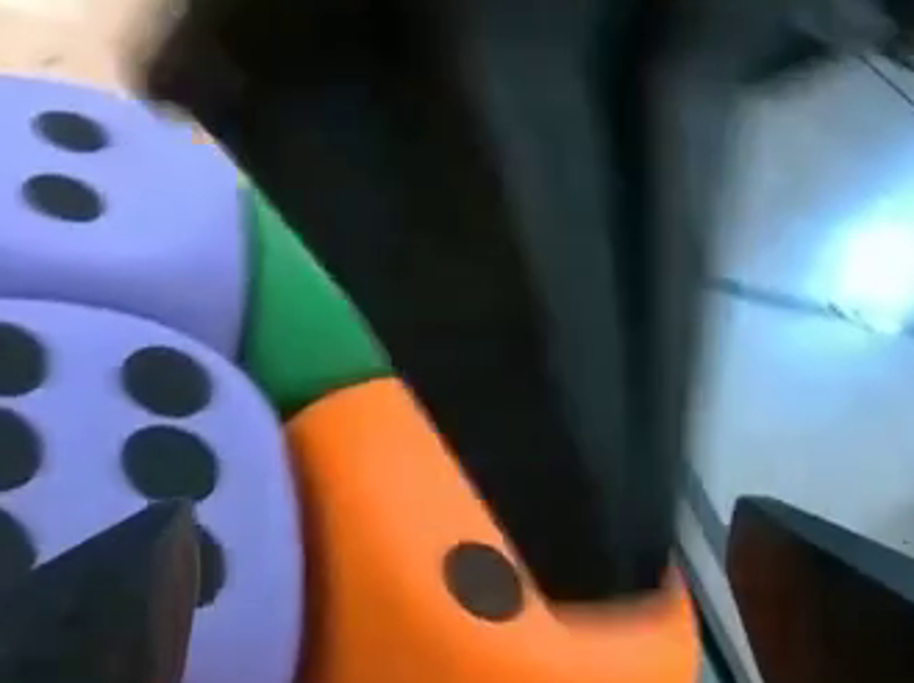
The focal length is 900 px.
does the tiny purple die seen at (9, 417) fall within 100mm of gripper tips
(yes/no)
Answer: yes
